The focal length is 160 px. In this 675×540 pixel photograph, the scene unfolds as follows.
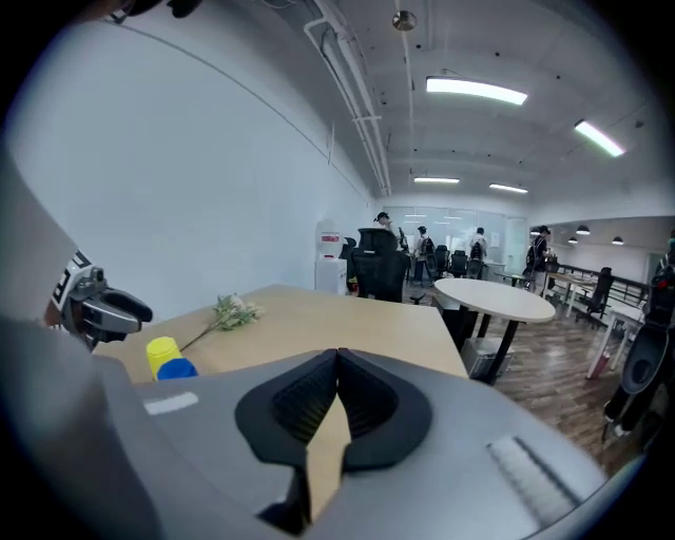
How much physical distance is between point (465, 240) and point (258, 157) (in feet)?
18.420

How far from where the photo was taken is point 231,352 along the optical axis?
14.40 inches

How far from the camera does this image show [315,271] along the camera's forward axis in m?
1.814

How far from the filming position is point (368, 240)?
1148 mm

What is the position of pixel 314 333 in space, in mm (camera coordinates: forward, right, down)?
(504, -72, 211)

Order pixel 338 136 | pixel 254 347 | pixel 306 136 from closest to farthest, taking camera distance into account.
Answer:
1. pixel 254 347
2. pixel 306 136
3. pixel 338 136

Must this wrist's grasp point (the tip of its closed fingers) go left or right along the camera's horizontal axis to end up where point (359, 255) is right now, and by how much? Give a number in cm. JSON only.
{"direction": "right", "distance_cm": 18.3}

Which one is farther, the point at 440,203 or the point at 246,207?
the point at 440,203

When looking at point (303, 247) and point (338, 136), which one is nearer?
point (303, 247)

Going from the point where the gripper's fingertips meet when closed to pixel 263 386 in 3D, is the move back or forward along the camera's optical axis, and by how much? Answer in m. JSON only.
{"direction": "back", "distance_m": 0.049}

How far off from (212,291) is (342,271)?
52.89 inches

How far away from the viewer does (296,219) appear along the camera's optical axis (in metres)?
1.420

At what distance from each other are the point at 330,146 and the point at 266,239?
1.668 meters

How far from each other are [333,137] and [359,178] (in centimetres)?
157.7

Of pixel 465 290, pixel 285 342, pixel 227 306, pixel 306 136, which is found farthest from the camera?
pixel 306 136

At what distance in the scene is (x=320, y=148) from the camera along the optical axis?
5.339 ft

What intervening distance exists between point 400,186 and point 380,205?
2.957ft

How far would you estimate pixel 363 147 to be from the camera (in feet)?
10.048

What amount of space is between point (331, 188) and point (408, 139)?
2.876 metres

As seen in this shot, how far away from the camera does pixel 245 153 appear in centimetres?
81.2

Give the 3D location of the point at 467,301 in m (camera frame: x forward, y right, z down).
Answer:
(0.820, 0.819, 0.194)

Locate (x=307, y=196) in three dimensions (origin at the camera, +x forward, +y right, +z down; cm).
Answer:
(153.9, -30.1, -75.8)

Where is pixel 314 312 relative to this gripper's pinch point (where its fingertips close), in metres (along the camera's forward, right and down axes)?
(0.558, -0.087, 0.130)

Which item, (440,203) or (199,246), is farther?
(440,203)

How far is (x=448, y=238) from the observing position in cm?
436.9

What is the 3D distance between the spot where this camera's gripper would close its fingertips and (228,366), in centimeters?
38.1

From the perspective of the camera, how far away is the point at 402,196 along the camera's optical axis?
15.248ft
